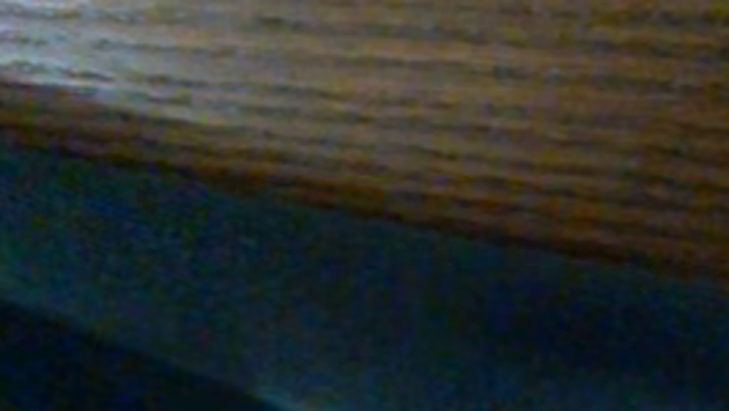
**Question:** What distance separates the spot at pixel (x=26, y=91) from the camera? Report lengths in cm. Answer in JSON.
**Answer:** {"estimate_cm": 9.6}

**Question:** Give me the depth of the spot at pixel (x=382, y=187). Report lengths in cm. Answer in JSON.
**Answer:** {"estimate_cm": 8.4}

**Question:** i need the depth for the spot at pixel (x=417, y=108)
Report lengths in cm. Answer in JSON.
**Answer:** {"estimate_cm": 8.0}

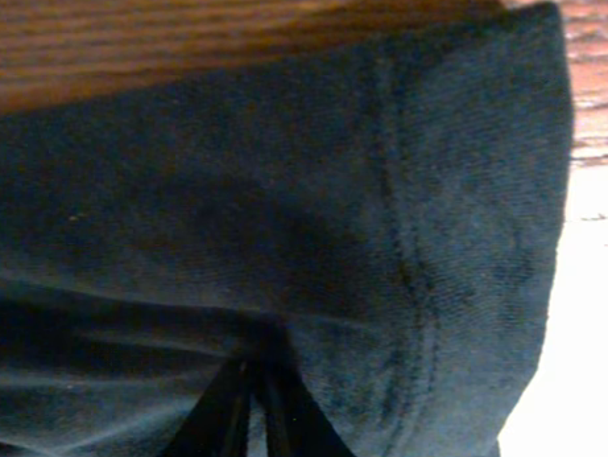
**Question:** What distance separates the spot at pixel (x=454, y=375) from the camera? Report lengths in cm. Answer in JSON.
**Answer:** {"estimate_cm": 9.4}

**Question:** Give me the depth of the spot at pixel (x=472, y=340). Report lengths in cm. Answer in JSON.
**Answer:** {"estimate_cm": 9.2}

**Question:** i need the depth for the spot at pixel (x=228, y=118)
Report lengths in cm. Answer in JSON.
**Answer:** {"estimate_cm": 7.6}

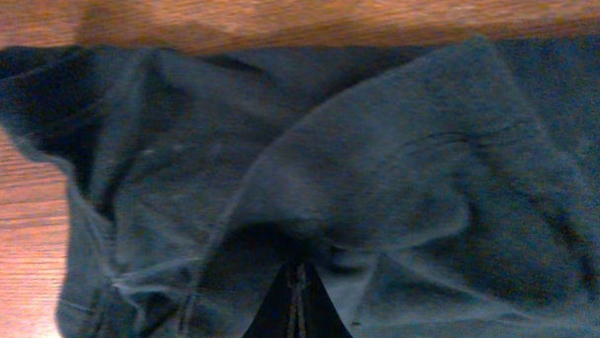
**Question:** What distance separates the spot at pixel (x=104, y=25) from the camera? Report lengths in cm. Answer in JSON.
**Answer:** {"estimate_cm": 13.0}

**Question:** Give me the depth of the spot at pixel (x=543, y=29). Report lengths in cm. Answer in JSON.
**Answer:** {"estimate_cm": 10.6}

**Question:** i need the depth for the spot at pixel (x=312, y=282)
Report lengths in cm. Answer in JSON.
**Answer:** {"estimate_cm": 8.0}

